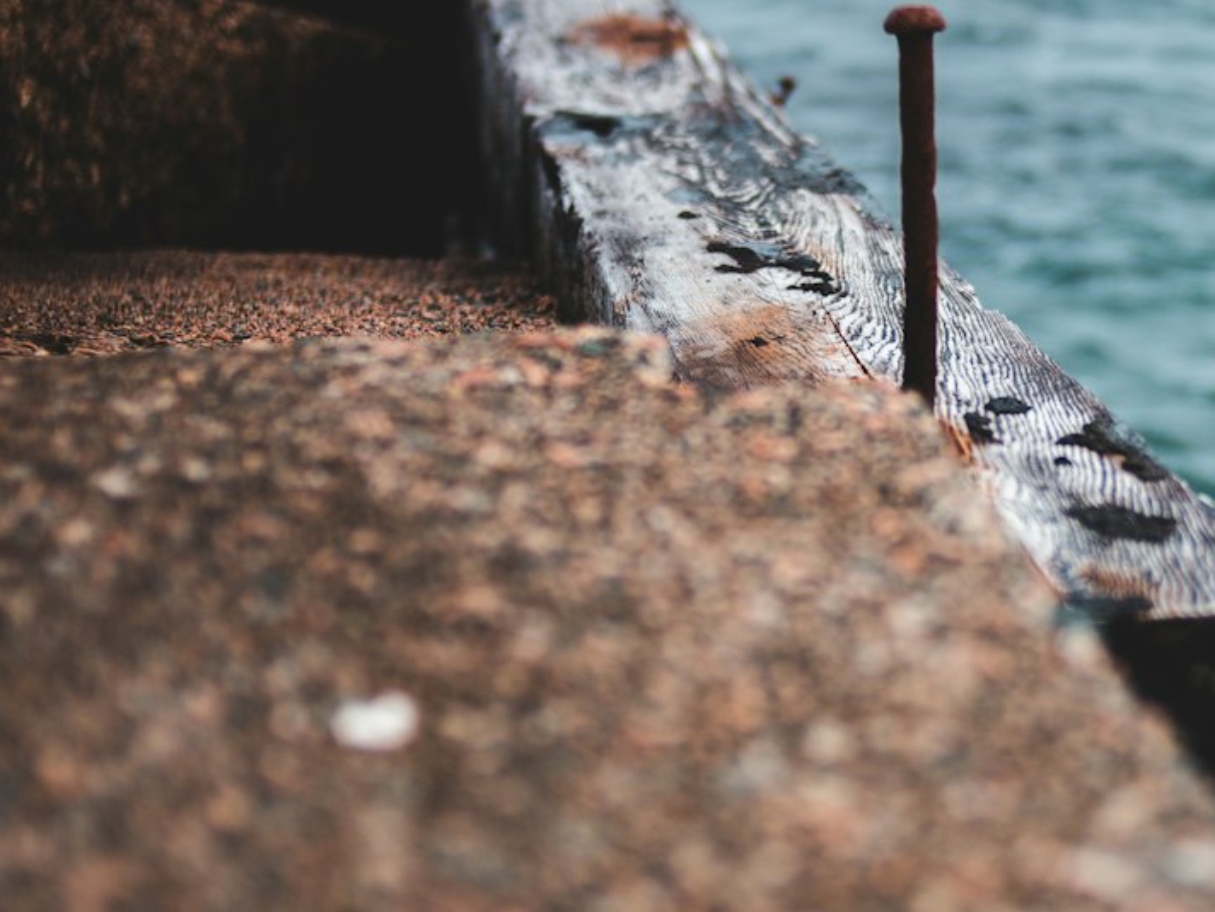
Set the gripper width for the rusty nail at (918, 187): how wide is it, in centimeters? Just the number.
2.0
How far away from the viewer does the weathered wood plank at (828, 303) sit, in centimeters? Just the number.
158.6
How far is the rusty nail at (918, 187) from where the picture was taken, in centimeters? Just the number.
140.6
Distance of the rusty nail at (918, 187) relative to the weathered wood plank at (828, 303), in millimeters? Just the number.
196
